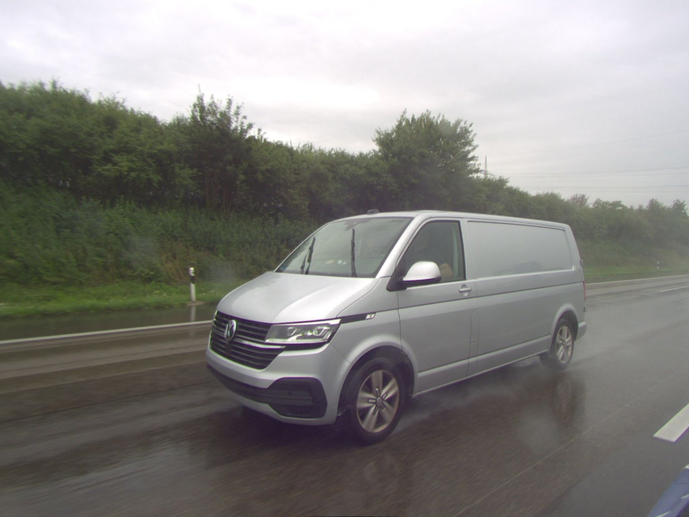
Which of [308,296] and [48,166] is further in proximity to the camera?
[48,166]

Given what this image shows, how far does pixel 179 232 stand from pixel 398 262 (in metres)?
15.8

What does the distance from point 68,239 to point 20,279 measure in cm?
190

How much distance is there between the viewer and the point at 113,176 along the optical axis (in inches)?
718

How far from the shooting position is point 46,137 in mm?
16353

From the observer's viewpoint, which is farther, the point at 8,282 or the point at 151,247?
the point at 151,247

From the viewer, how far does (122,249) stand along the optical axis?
49.7 feet

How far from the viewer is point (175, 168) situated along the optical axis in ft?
61.2

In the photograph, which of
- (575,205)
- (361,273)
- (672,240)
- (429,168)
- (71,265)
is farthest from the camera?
(672,240)

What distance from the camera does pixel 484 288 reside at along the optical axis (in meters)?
4.25

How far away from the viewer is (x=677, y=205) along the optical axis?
70.0m

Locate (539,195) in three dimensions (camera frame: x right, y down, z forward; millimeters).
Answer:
(17893, -5571, 38650)

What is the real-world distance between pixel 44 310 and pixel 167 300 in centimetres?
295

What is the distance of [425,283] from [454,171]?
2713 cm

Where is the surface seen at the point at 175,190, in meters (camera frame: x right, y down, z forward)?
(-7.89, -3.05, 20.14)

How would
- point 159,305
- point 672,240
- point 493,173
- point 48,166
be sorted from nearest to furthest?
point 159,305, point 48,166, point 493,173, point 672,240

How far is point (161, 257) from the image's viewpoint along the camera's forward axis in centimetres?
1605

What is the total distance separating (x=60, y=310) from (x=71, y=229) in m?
5.01

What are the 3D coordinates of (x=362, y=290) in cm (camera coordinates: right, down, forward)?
(16, 26, 367)

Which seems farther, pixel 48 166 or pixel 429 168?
pixel 429 168

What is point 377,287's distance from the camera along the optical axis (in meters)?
3.65

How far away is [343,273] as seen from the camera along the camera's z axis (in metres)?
4.05

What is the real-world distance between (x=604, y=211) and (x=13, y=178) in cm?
5549
